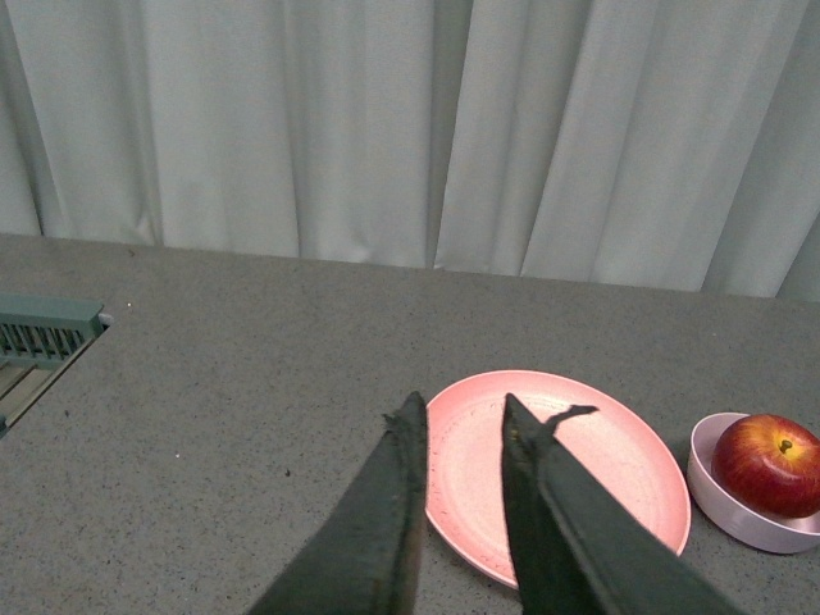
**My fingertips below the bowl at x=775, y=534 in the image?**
no

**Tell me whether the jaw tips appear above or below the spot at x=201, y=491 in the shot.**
above

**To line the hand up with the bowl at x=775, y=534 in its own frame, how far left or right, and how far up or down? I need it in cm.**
right 26.3 cm; down 26.4 cm

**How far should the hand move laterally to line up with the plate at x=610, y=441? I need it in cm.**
right 17.6 cm

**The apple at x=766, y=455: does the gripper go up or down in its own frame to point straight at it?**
down

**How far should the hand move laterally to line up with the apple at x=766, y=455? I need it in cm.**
right 26.6 cm

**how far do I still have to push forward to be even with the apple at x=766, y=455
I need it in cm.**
around 20.5 cm

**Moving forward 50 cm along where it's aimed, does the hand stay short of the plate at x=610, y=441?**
no

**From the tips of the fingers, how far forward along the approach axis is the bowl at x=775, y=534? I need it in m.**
around 0.166 m

